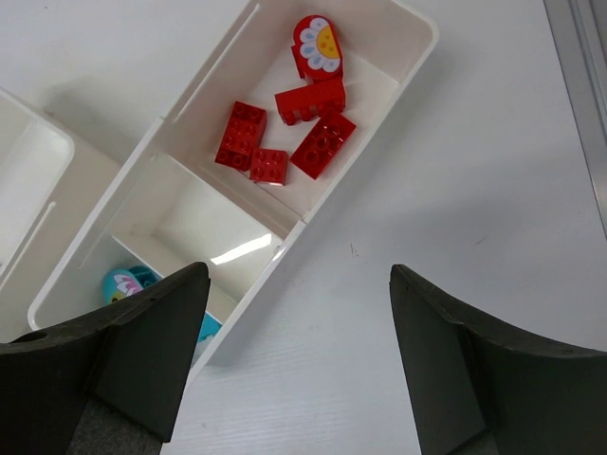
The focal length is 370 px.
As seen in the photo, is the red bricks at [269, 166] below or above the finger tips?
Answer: Above.
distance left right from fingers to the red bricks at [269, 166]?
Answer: 1.4 inches left.
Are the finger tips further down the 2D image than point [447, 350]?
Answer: No.
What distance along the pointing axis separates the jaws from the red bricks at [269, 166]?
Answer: 7.3 inches.
